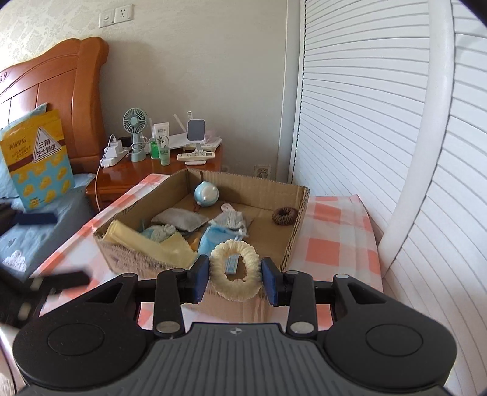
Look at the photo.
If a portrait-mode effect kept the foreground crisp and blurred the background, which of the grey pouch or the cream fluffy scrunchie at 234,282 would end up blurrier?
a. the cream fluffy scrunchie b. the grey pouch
b. the grey pouch
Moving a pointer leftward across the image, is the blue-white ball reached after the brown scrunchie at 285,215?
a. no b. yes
b. yes
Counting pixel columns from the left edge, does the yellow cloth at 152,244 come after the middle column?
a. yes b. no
b. no
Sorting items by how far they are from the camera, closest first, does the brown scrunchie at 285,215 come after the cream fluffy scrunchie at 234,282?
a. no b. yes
b. yes
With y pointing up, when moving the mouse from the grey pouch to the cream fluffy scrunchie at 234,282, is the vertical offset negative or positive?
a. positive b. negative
b. negative
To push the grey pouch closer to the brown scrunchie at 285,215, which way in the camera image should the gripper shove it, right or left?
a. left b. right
b. right
